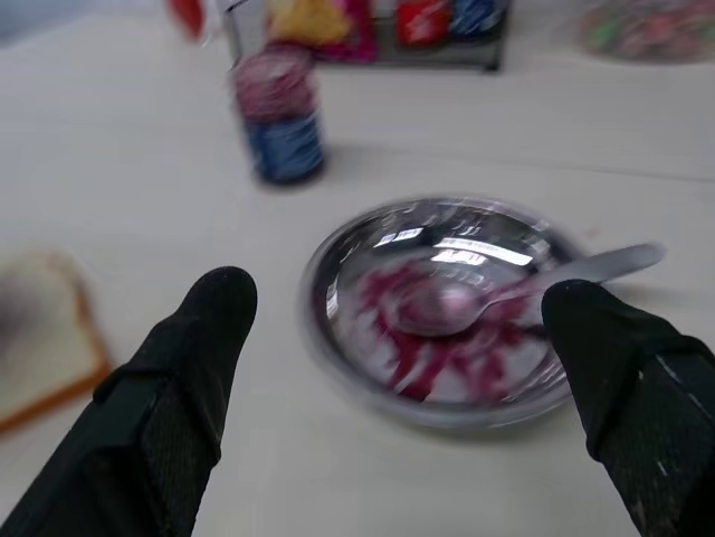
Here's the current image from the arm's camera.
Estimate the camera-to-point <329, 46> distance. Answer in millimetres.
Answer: 493 millimeters
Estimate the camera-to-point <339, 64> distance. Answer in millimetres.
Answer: 496 millimeters
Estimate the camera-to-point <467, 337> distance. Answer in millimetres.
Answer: 205 millimeters
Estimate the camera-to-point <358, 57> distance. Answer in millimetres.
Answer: 492 millimeters
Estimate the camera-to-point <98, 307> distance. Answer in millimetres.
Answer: 249 millimeters
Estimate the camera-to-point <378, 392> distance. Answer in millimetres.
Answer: 178 millimeters
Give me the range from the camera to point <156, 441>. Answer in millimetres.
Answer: 60 millimeters
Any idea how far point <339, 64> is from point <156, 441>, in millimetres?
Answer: 506 millimeters
